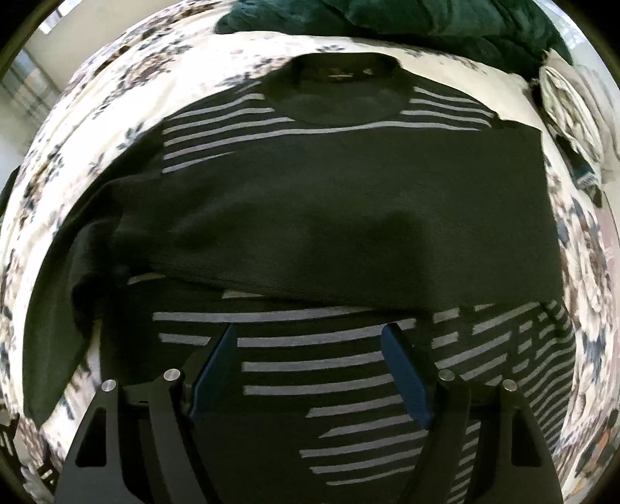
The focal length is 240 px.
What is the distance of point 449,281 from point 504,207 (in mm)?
111

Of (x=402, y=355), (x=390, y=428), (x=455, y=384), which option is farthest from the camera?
(x=390, y=428)

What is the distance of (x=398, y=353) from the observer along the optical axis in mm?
88

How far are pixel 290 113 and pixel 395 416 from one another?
0.959 ft

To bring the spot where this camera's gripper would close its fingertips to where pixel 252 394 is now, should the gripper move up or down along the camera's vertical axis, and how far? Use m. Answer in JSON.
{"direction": "down", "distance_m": 0.062}

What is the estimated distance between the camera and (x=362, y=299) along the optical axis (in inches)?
6.69

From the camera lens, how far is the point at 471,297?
0.16 meters

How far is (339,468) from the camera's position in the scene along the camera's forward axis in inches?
5.43

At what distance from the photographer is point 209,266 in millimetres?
177

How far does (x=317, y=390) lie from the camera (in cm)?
15.8

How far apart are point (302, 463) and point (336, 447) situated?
3.1cm

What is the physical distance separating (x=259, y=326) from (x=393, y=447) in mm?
148

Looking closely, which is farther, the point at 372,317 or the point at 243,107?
the point at 243,107

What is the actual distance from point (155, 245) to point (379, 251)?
0.622 feet

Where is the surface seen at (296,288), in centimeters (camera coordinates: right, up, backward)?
(-0.8, -1.7, -17.1)

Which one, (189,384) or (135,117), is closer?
(189,384)

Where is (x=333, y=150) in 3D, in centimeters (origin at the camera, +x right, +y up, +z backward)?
(2.2, 10.0, -19.3)

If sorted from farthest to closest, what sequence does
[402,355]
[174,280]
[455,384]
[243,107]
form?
[243,107], [174,280], [402,355], [455,384]

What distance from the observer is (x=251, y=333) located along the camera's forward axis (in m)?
0.17

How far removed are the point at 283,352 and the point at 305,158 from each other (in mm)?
158

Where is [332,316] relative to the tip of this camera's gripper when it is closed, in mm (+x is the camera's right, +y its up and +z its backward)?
(17, -1, -41)

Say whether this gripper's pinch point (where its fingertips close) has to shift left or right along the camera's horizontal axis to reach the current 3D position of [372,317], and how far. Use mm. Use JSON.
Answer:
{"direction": "right", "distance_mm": 46}

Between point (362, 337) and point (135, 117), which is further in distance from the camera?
point (135, 117)

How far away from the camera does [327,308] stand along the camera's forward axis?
17.2 centimetres

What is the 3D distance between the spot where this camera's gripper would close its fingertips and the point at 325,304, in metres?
0.05

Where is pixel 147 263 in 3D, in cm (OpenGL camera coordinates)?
(-14.6, 0.1, -18.3)

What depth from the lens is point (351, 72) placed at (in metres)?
0.22
